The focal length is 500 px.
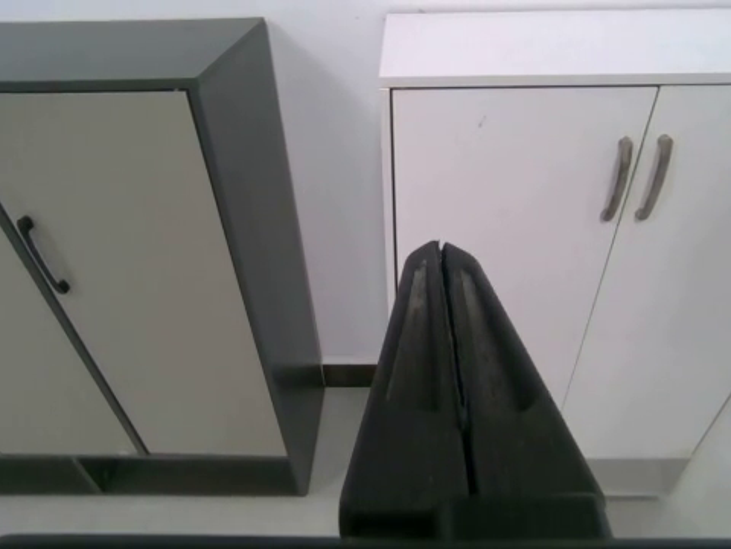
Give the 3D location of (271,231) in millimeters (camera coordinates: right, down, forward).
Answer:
(-143, -67, 783)

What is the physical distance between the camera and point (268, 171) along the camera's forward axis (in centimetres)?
76.2

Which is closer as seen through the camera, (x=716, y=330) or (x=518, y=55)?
(x=518, y=55)

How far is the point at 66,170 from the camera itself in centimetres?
57.8

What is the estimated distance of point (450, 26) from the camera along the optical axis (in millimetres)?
637

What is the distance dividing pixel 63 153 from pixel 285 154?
362mm

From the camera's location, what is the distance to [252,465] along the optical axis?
1036 millimetres

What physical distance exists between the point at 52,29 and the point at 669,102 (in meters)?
0.79

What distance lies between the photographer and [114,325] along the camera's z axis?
28.70 inches

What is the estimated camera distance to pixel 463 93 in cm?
49.4

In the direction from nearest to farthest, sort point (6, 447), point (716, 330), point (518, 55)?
point (518, 55) → point (716, 330) → point (6, 447)

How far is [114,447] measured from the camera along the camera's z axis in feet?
3.03

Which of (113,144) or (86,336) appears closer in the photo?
(113,144)

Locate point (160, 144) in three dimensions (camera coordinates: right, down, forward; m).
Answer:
(-0.219, -0.140, 0.553)

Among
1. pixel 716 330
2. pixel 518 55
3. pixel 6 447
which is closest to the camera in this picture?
pixel 518 55

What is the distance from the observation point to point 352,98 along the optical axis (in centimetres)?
80.5

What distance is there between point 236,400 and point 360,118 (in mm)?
503

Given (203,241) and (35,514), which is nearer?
(203,241)

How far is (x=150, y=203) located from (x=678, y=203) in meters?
0.62

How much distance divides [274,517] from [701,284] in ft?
2.84

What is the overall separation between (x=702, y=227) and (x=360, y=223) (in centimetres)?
56.2

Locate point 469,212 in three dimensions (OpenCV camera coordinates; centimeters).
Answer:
(12.2, -7.2, 57.6)

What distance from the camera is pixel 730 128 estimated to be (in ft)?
1.67
